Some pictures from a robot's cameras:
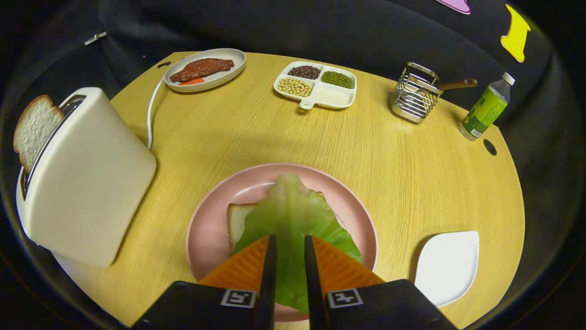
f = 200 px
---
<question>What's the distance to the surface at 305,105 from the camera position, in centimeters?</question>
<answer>33.0 cm.</answer>
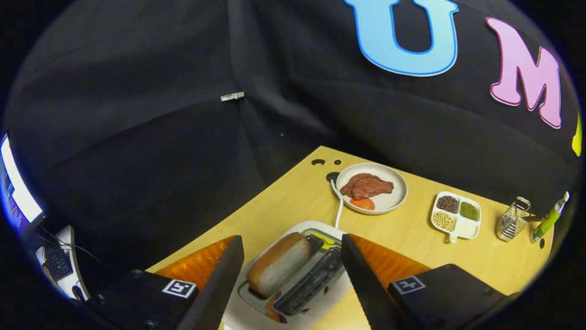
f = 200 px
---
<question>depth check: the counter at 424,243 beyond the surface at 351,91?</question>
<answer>No.</answer>
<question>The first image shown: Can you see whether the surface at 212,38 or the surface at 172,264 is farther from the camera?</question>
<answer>The surface at 212,38.</answer>
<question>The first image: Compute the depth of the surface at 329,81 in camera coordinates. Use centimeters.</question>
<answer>38.8 cm.</answer>
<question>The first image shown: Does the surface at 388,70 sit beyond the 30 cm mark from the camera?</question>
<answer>Yes.</answer>
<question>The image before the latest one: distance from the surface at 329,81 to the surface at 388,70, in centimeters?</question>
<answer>24.6 cm.</answer>
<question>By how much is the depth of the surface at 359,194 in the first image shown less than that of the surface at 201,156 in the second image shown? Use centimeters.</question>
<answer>46.8 cm.</answer>
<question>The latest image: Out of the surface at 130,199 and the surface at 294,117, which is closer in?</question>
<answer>The surface at 130,199.</answer>
